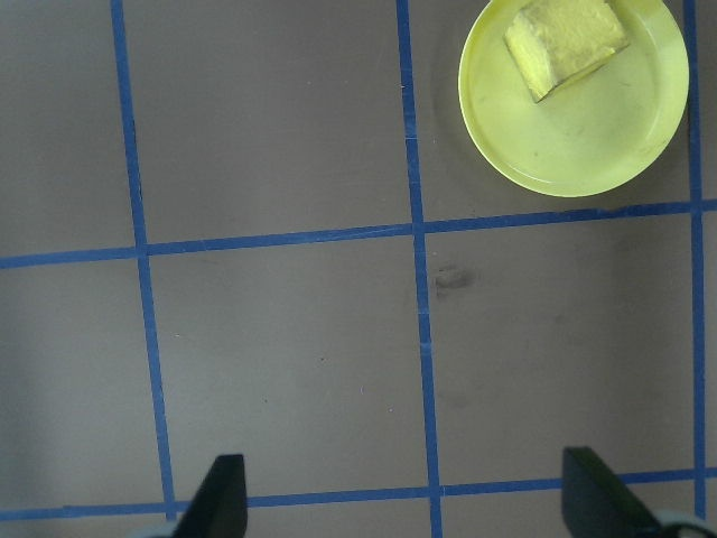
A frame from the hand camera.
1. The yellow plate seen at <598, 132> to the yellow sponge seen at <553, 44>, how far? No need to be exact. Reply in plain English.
The segment joining the yellow plate seen at <598, 132> and the yellow sponge seen at <553, 44> has a length of 9 cm.
